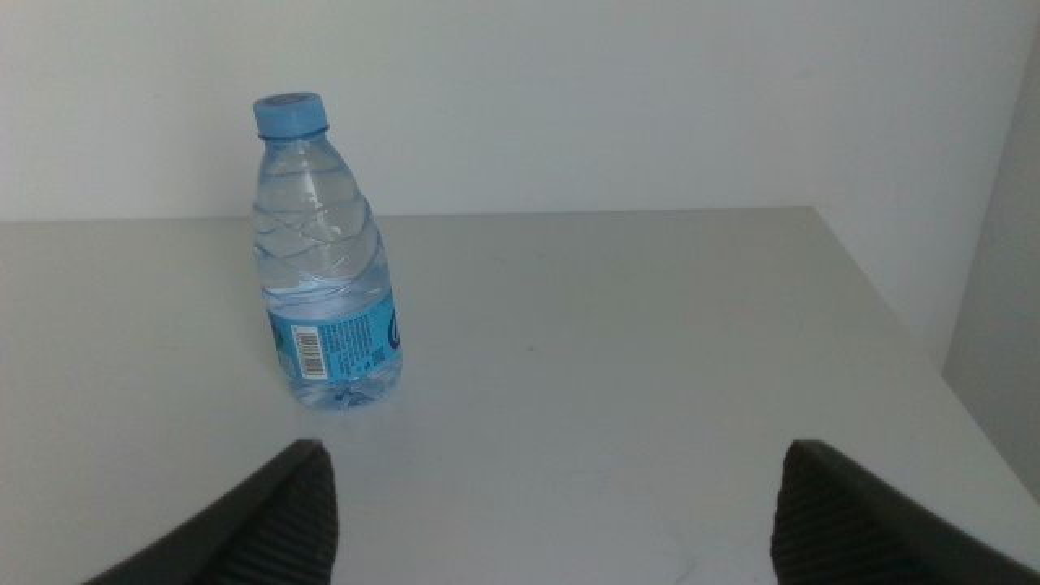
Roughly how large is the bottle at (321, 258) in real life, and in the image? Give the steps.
Physical size ≈ 16.7 cm
Endpoints: (290, 94), (349, 407)
Size in the image = √((349 − 290)² + (407 − 94)²) = 319 px
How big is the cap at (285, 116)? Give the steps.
Physical size ≈ 3.0 cm
Endpoints: (258, 122), (323, 109)
Size in the image = √((323 − 258)² + (122 − 109)²) = 66 px
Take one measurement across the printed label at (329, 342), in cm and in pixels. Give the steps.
Physical size ≈ 6.4 cm
Endpoints: (278, 352), (397, 331)
Size in the image = √((397 − 278)² + (352 − 331)²) = 121 px
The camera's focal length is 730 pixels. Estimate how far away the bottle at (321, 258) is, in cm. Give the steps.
Distance from the camera = focal length × physical size / size in the image = 730 × 16.7 / 319 = 38.2 cm
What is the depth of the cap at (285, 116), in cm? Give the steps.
Distance from the camera = focal length × physical size / size in the image = 730 × 3.0 / 66 = 33.2 cm
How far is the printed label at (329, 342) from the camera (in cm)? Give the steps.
Distance from the camera = focal length × physical size / size in the image = 730 × 6.4 / 121 = 38.6 cm
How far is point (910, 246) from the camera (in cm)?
64.0
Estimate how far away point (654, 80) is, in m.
0.572
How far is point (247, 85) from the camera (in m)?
0.585
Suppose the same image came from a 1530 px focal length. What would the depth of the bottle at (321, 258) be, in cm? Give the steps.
Distance from the camera = focal length × physical size / size in the image = 1530 × 16.7 / 319 = 80.1 cm
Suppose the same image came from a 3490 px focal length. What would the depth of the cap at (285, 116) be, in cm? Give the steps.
Distance from the camera = focal length × physical size / size in the image = 3490 × 3.0 / 66 = 158.6 cm
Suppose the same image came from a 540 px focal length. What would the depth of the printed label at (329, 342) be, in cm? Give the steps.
Distance from the camera = focal length × physical size / size in the image = 540 × 6.4 / 121 = 28.6 cm
